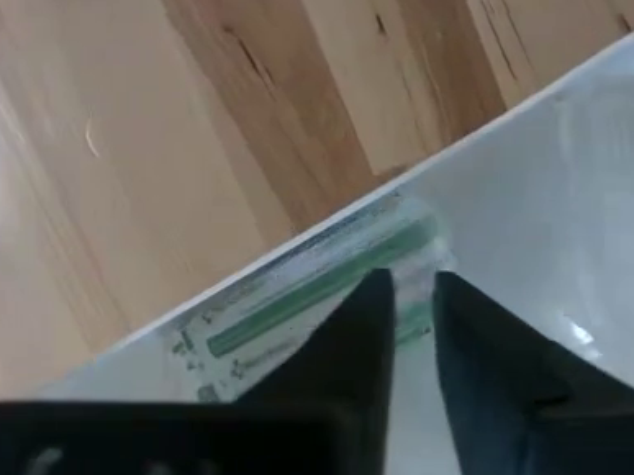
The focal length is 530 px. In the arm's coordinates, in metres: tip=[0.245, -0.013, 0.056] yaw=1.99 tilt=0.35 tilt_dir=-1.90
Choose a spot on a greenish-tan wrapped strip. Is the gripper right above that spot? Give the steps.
Greenish-tan wrapped strip: pixel (312, 294)
Where the gripper would land: (451, 251)
Offset right in the picture ≈ -0.046 m
Offset up in the picture ≈ -0.017 m
Picture right, in the arm's axes = (cos(yaw), sin(yaw)) = (cos(1.99), sin(1.99)) = (-0.407, 0.913)
Picture up, in the arm's axes = (-sin(yaw), cos(yaw)) = (-0.913, -0.407)
Move = offset right · picture right + offset up · picture up = -0.046 · (-0.407, 0.913) + (-0.017) · (-0.913, -0.407) = (0.034, -0.035) m
New position = tip + move = (0.245, -0.013) + (0.034, -0.035) = (0.279, -0.048) m
Distance to move = √(0.034² + (-0.035)²) = 0.049 m
Lined up (within 0.02 m)? 0.049 ≥ 0.02, so no
